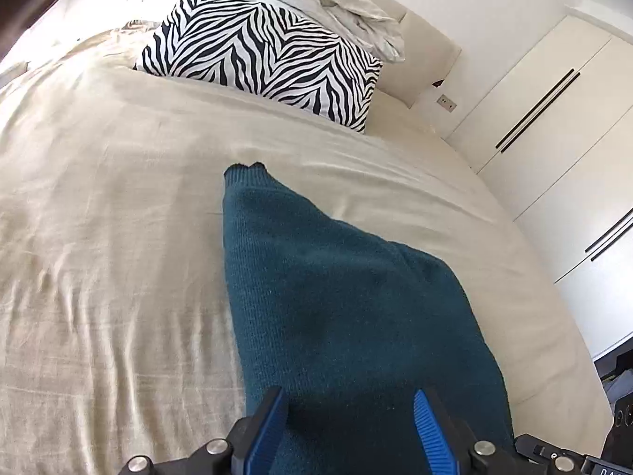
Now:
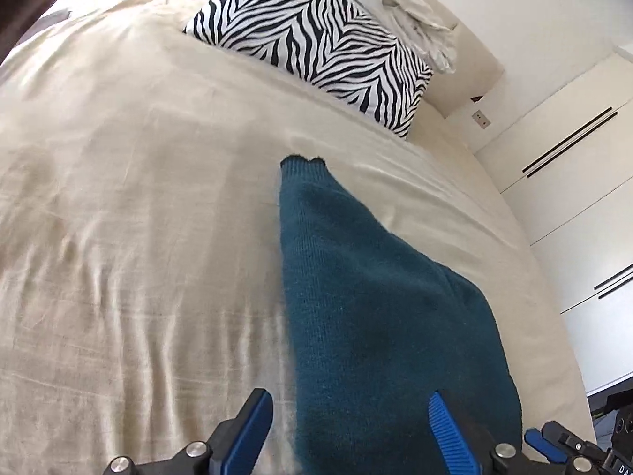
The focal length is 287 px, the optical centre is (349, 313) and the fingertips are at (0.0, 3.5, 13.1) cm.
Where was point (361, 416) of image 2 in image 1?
[306, 395]
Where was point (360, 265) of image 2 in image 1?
[296, 253]
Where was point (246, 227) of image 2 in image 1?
[194, 237]
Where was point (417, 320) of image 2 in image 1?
[362, 296]
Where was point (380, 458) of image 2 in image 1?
[340, 442]
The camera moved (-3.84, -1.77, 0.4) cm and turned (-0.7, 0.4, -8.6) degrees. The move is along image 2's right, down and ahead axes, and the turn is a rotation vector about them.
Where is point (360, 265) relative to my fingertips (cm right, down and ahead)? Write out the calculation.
In image 1: (296, 253)
Lens distortion: small
With the camera's turn undone = (296, 253) rotated by (0.7, -0.4, 8.6) degrees = (304, 242)
Disparity in x = 304 - 360 = -56 px
Pixels from centre = 304 - 349 = -45 px
Depth = (focal length · move right - pixels from centre · move ahead) / disparity = (287 · (-3.84) - (-45) · 0.4) / (-56) = (-1102.08 - (-18)) / (-56) = -1084.08 / (-56) = 19.4 cm
Right of the camera = (x - centre x) · depth / focal length = (360 - 349) · 19.4 / 287 = 0.7 cm
Down from the camera = (y - centre y) · depth / focal length = (265 - 313) · 19.4 / 287 = -3.2 cm
Offset = (right, down, depth) - fingertips = (0.7, -3.2, 19.4) - (0.0, 3.5, 13.1) = (0.7, -6.7, 6.3) cm
Between the fingers? no
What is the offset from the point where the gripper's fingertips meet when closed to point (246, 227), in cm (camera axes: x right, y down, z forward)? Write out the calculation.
In image 1: (194, 237)
Lens distortion: too large to triangulate
Depth by eye ≈ 18.9 cm
Right of the camera ≈ -7.3 cm
Down from the camera ≈ -6.2 cm
Offset = (right, down, depth) - fingertips = (-7.3, -6.2, 18.9) - (0.0, 3.5, 13.1) = (-7.3, -9.7, 5.8) cm
Between the fingers? no
